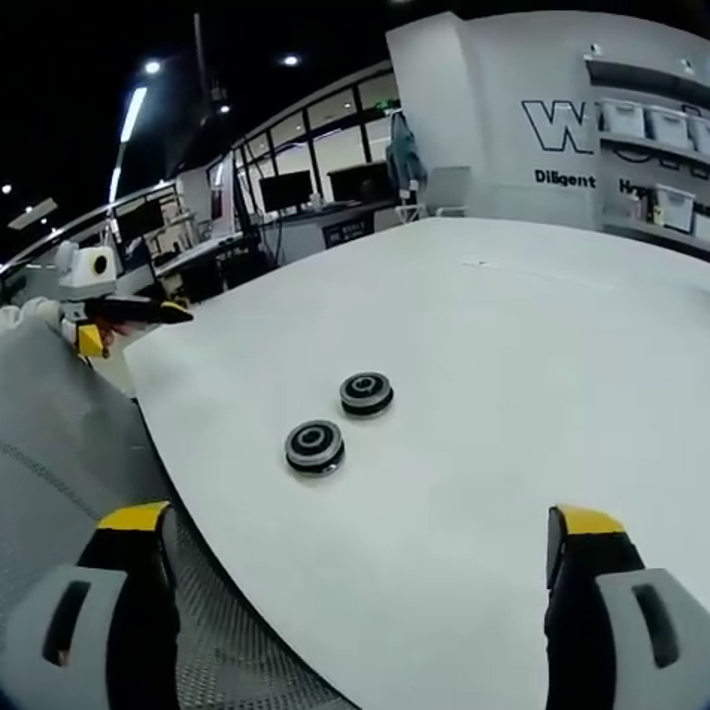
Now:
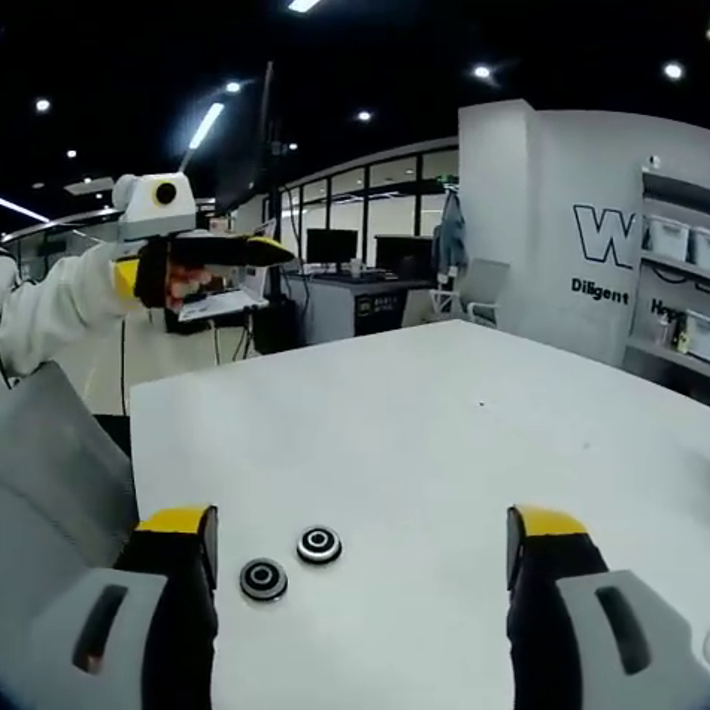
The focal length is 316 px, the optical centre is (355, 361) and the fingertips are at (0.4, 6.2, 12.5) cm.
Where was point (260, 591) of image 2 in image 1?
[312, 457]
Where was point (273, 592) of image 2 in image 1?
[327, 457]
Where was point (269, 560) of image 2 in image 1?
[316, 421]
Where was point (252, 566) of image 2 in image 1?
[299, 430]
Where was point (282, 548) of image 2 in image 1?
[323, 411]
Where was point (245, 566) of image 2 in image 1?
[290, 433]
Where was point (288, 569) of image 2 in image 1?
[339, 425]
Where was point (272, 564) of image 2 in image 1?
[321, 424]
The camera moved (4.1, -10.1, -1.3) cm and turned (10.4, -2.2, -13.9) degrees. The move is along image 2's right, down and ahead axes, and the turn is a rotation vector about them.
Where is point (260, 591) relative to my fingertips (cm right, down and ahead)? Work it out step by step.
Match in image 1: (312, 457)
Lens distortion: too large to triangulate
Depth ≈ 20.5 cm
Right of the camera ≈ -8.0 cm
Down from the camera ≈ 19.4 cm
From the fingertips = (right, down, depth) - fingertips = (-8.0, 19.4, 20.5) - (0.4, 6.2, 12.5) = (-8.4, 13.2, 8.0) cm
Between the fingers? no
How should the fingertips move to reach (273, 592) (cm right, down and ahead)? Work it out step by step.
Match in image 1: (327, 457)
Lens distortion: too large to triangulate
Depth ≈ 20.6 cm
Right of the camera ≈ -6.9 cm
Down from the camera ≈ 19.4 cm
From the fingertips = (right, down, depth) - fingertips = (-6.9, 19.4, 20.6) - (0.4, 6.2, 12.5) = (-7.3, 13.2, 8.1) cm
Between the fingers? no
